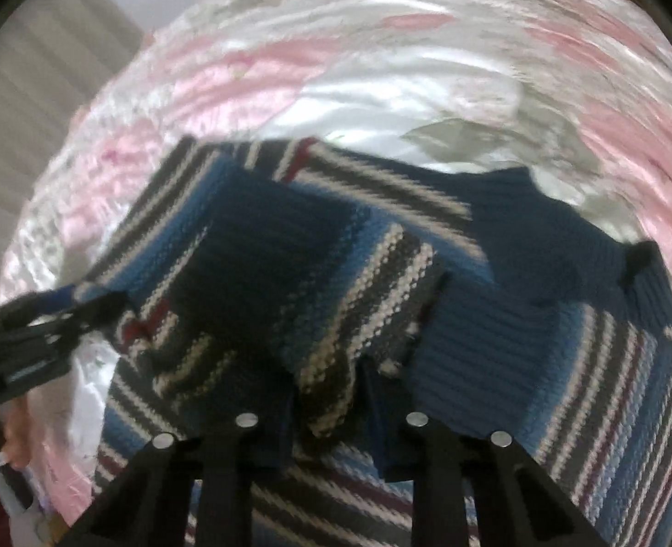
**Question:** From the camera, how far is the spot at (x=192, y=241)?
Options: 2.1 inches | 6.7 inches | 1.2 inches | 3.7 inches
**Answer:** 6.7 inches

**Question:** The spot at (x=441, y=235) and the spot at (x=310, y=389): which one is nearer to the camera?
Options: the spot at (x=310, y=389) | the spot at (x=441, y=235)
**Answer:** the spot at (x=310, y=389)

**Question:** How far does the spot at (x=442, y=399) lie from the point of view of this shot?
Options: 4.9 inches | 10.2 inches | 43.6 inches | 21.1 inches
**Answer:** 4.9 inches

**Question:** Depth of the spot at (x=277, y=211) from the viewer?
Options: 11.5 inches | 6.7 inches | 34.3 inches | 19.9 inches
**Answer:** 6.7 inches

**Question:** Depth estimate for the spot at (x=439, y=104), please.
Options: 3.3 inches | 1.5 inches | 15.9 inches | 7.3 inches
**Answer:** 7.3 inches

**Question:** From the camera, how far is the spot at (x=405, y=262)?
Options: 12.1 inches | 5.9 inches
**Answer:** 5.9 inches

